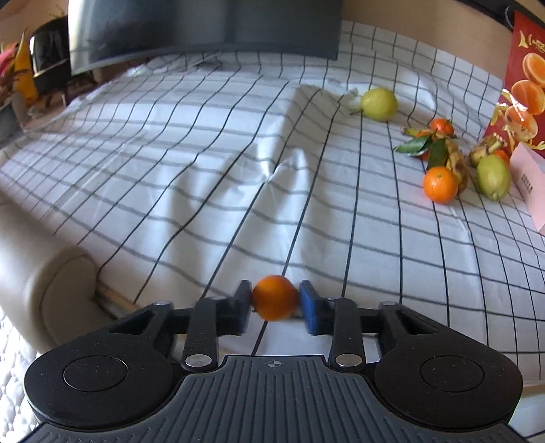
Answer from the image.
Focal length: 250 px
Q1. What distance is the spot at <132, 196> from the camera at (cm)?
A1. 23.6 cm

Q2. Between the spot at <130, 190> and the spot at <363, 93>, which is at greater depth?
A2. the spot at <363, 93>

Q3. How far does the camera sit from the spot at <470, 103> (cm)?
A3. 40.1 cm

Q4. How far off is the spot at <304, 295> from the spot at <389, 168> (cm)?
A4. 24.2 cm

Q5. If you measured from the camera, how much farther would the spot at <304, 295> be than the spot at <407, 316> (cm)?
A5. 4.0 cm

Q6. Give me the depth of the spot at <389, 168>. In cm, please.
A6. 29.3 cm

